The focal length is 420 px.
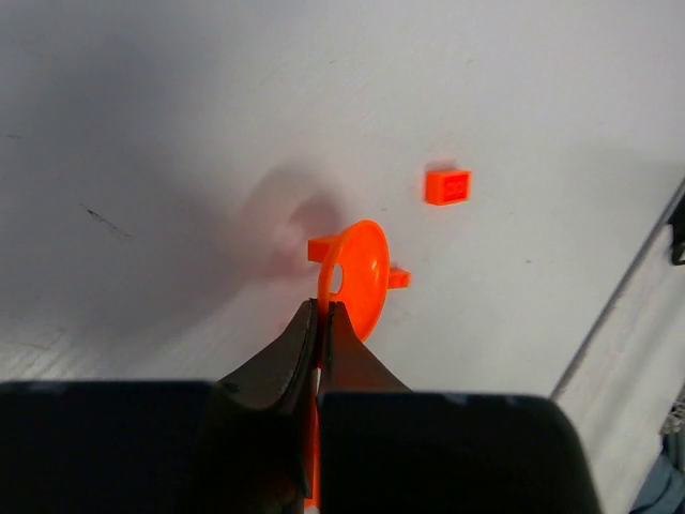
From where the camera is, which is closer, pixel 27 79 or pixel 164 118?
pixel 27 79

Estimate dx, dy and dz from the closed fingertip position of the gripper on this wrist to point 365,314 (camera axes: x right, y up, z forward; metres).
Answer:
(0.016, -0.006, 0.030)

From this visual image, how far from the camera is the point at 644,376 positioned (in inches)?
24.16

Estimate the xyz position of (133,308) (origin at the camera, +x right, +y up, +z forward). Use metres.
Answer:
(-0.072, -0.017, 0.144)

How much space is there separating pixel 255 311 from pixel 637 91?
365 millimetres

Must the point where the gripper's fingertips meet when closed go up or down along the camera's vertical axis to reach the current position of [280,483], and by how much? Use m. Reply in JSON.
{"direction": "down", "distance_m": 0.017}

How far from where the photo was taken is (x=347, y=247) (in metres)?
0.167

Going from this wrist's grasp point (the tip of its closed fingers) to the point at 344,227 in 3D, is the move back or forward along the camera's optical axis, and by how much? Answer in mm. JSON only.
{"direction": "forward", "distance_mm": 43}

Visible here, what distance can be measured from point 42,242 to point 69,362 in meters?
0.041

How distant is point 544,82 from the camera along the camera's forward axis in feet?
0.850

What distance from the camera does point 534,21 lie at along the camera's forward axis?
237mm

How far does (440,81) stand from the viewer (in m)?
0.205

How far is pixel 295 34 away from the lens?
0.154 m

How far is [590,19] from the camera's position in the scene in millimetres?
272

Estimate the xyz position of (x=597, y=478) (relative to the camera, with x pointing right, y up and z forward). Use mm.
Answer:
(374, -318, 604)

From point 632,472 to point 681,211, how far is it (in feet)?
1.688

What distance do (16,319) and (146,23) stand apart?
0.320 feet

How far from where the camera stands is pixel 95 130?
12.4 centimetres

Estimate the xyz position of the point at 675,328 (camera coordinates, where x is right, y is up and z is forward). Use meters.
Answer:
(0.521, -0.107, 0.645)

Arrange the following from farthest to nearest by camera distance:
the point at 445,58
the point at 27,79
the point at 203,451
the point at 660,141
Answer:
the point at 660,141, the point at 445,58, the point at 27,79, the point at 203,451

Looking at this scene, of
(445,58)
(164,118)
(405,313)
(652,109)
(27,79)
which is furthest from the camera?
(652,109)

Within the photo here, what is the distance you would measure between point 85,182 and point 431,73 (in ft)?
0.514

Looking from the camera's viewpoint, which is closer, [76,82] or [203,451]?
[203,451]

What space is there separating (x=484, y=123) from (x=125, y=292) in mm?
199

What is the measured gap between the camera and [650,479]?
82.4 centimetres

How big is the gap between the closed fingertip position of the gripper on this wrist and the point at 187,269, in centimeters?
5.2

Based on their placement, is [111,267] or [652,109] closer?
[111,267]
